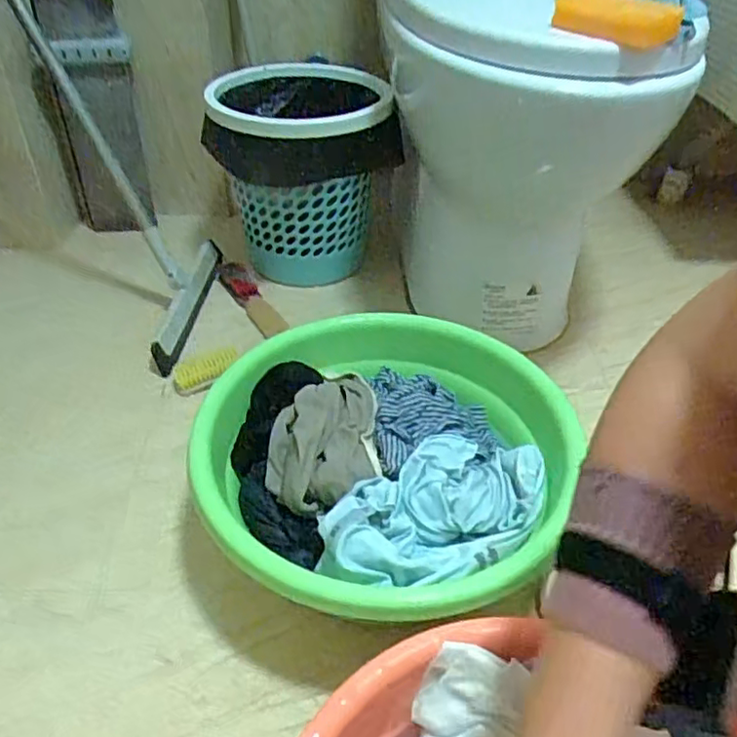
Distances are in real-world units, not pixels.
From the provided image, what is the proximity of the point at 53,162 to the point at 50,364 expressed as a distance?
36.8cm

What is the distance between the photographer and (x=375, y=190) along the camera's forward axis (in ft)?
3.03

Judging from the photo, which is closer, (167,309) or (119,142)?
(167,309)

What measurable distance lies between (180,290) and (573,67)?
597 mm

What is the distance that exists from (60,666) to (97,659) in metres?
0.03

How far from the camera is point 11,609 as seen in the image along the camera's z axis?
1.932ft

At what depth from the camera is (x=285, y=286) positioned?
3.219ft

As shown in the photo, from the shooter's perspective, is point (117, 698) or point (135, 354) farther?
point (135, 354)

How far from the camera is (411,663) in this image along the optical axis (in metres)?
0.44

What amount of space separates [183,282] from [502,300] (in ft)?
1.48

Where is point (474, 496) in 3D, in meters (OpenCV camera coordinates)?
(0.095, 0.115, 0.565)

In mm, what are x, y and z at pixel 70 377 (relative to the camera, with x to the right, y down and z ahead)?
(-383, 12, 813)

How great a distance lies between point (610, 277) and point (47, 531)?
2.761 feet

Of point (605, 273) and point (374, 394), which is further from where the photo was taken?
point (605, 273)

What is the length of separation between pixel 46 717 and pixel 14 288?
0.64 metres

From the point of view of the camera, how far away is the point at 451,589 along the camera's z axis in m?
0.47

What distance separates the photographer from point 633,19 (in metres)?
0.59

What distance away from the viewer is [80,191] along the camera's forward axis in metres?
1.05

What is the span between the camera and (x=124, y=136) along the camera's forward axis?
1.02 meters

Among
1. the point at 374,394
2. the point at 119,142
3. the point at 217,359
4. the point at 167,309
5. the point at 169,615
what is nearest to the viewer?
the point at 169,615

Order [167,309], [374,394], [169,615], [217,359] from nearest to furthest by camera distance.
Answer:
[169,615], [374,394], [217,359], [167,309]

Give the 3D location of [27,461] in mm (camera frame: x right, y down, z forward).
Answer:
(-385, 105, 715)

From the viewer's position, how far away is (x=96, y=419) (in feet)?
2.53
